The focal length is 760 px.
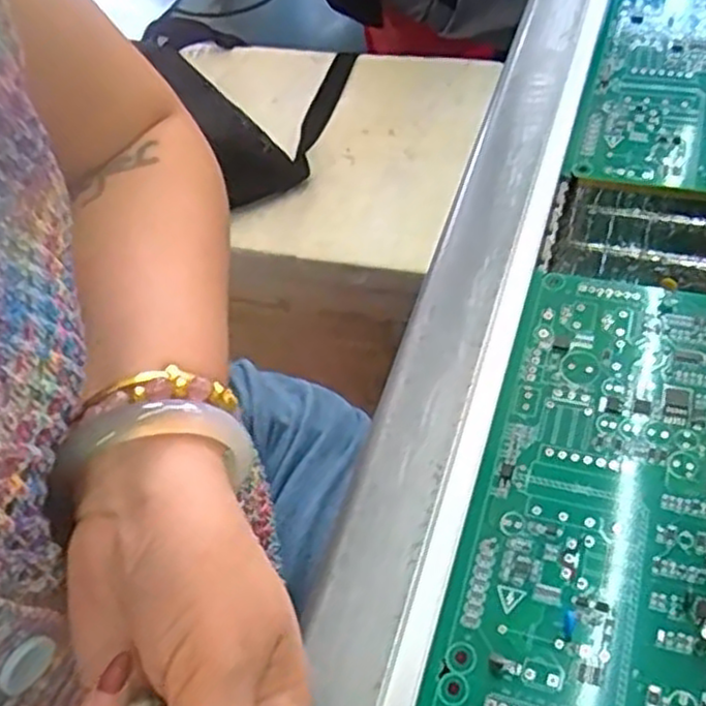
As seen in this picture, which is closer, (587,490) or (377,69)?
(587,490)

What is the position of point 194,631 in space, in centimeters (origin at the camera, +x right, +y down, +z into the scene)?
(-4.2, 7.4, 21.4)

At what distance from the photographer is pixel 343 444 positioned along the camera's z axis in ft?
1.602

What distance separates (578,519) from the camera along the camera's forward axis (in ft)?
0.922

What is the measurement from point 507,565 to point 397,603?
43 millimetres

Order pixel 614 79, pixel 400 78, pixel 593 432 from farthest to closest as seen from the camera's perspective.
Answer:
pixel 400 78 > pixel 614 79 > pixel 593 432

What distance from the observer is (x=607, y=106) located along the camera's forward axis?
1.315 feet

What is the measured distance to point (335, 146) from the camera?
750 mm

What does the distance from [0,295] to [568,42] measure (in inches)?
13.71

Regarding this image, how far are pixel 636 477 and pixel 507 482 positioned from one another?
50 mm

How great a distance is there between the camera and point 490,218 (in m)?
0.360

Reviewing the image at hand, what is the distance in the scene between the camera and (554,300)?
13.35 inches

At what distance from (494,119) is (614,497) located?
226 millimetres

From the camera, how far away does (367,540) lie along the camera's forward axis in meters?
0.287

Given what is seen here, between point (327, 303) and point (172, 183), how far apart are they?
15.45 inches

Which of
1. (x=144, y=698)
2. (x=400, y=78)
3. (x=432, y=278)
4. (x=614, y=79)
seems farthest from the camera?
(x=400, y=78)

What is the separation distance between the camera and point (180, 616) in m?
0.215

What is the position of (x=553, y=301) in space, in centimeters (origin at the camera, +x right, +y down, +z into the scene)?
(9.2, -2.4, 33.9)

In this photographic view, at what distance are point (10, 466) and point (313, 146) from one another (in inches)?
22.80

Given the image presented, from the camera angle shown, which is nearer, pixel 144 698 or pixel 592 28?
pixel 144 698

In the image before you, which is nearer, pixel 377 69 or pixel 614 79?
pixel 614 79

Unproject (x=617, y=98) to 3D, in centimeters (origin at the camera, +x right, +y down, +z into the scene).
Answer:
(14.7, -14.2, 40.3)

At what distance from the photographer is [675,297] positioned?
323 mm
